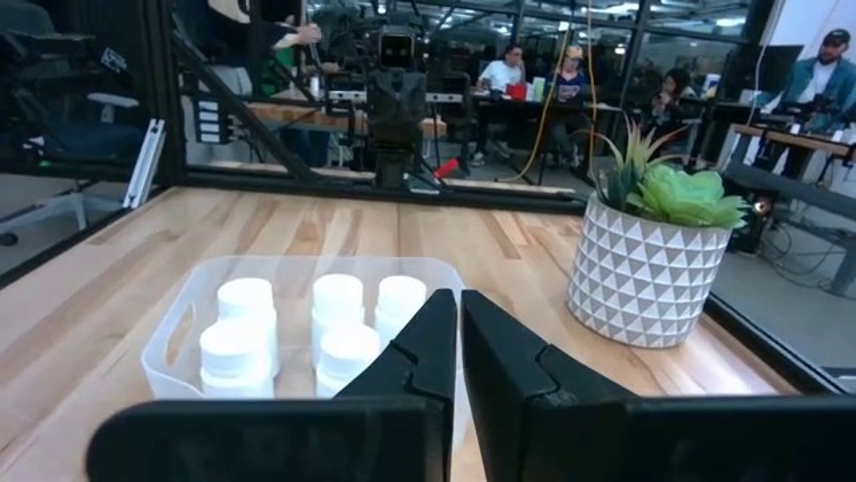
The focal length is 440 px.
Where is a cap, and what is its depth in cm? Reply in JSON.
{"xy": [833, 34], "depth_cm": 320.4}
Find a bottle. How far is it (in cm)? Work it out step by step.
Pixel: (236, 360)
Edge pixels: (201, 359), (269, 359)
Apparent span = 269 - 201 = 68 px
Physical span ~ 3.8 cm
Depth = focal length * physical span / apparent span = 440 * 3.8 / 68 = 24.6 cm
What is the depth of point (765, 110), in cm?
355.0
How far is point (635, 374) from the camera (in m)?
0.385
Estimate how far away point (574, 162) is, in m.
4.506
